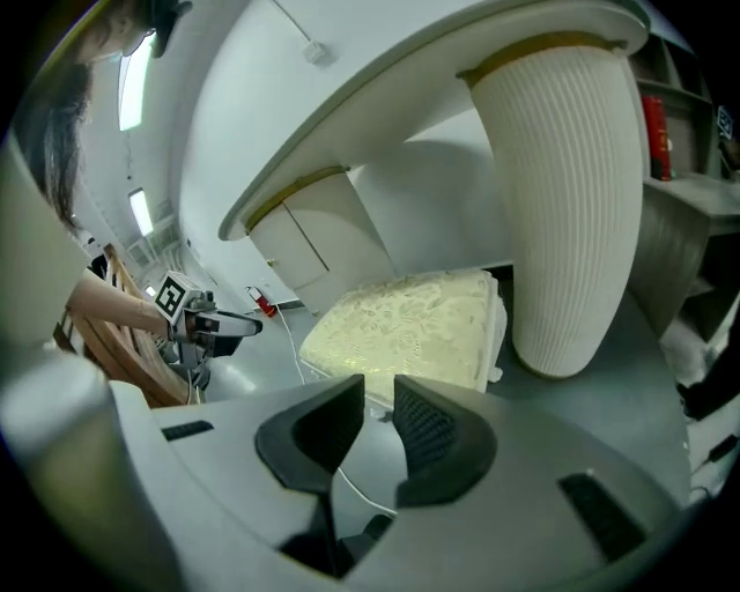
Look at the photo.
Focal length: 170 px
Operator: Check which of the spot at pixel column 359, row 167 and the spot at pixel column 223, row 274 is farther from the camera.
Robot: The spot at pixel column 223, row 274 is more distant.
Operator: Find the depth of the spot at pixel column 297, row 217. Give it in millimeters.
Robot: 408 mm, roughly.
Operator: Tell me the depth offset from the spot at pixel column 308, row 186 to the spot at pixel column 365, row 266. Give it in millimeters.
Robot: 155 mm farther.
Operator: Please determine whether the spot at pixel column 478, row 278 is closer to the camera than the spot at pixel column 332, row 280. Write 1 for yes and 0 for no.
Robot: 1
